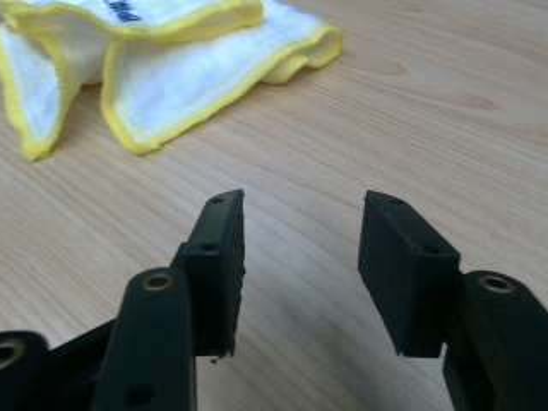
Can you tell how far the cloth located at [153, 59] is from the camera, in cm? About 18.7 cm from the camera.
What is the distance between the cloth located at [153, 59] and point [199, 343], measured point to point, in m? It comes to 0.157 m.
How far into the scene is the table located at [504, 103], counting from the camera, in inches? Maybe 7.6 in.
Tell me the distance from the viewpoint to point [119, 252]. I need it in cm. Roughly 14.8 cm from the viewpoint.
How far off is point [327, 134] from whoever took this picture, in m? 0.183 m or so.
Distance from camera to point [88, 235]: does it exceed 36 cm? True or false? False.
